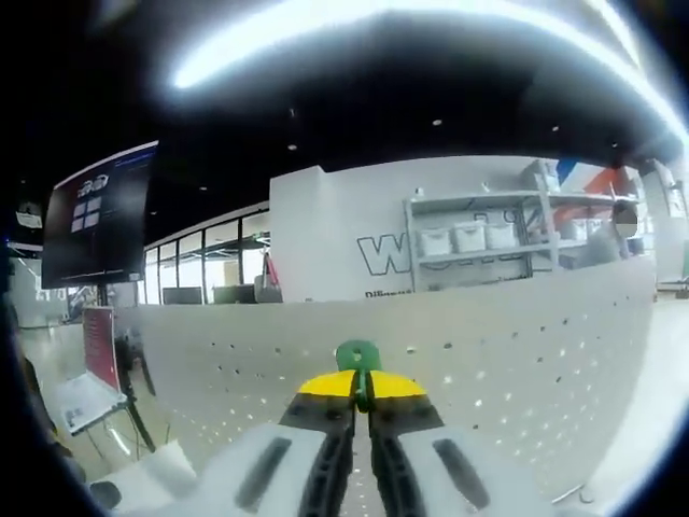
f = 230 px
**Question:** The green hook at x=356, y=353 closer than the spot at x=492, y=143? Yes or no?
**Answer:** yes

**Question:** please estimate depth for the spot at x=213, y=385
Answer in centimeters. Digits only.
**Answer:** 17.8

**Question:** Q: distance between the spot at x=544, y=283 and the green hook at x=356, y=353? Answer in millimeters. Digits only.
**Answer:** 141

